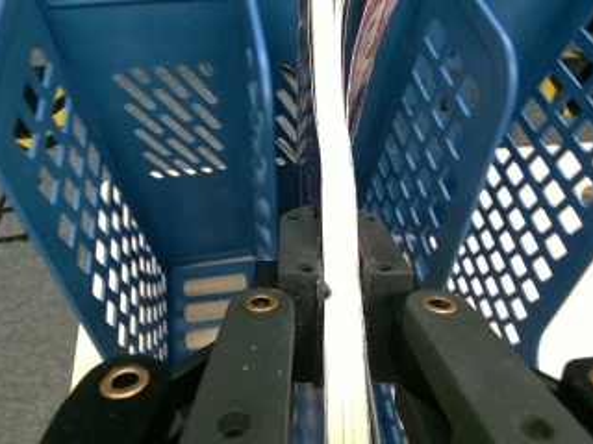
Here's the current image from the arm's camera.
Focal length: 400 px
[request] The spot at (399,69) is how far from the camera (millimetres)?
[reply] 216 mm
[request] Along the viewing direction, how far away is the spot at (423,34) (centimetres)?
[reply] 18.7 cm
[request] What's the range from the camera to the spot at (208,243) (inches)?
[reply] 13.9 in
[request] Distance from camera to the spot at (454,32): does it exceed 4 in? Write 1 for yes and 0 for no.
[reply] 1
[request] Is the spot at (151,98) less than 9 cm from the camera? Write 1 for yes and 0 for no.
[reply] 0
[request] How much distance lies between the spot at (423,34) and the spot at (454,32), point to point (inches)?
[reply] 1.0 in
